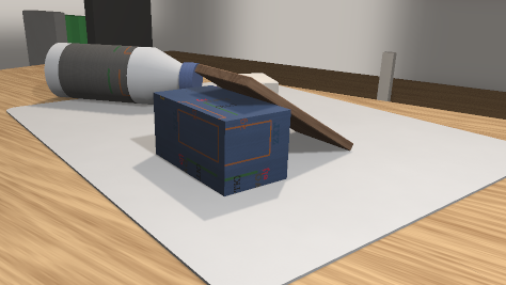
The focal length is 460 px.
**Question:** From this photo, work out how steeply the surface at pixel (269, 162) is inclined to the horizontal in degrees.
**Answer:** 90

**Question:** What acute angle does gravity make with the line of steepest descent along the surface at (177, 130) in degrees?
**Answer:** 0

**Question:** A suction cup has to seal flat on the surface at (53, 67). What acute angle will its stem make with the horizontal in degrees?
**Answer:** 15

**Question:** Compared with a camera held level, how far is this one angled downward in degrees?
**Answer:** 18

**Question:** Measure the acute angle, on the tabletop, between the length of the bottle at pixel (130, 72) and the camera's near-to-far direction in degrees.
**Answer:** 78

